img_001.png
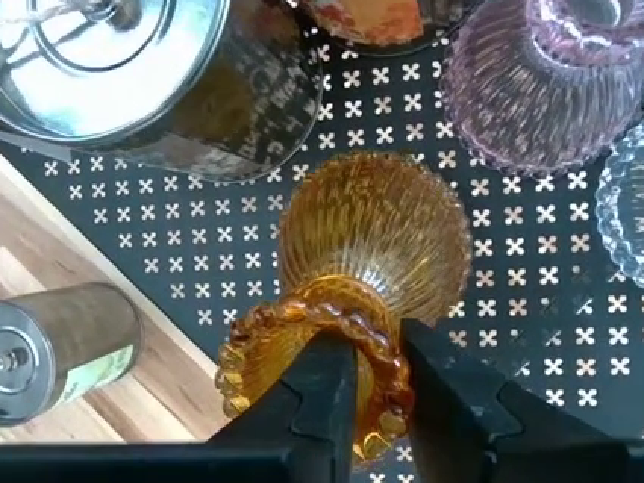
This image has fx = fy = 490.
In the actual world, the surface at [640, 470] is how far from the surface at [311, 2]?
14.4 centimeters

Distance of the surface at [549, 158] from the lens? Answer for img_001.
15.9 centimeters

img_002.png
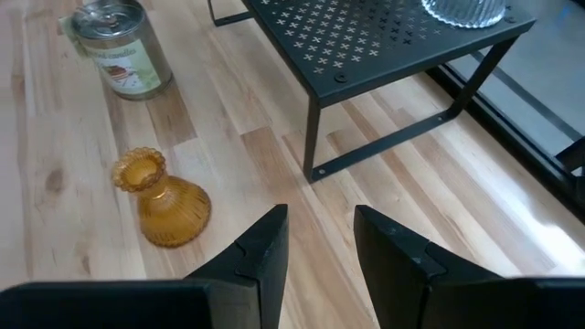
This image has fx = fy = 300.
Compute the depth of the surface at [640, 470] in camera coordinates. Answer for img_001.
3.4 centimeters

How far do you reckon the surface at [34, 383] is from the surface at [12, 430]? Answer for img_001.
15.3 centimeters

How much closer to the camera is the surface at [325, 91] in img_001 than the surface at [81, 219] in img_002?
9.7 centimeters

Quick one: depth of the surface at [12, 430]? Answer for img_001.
39.1 centimeters

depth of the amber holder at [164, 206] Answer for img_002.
24.5 centimeters

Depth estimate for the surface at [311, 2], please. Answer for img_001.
14.6 centimeters

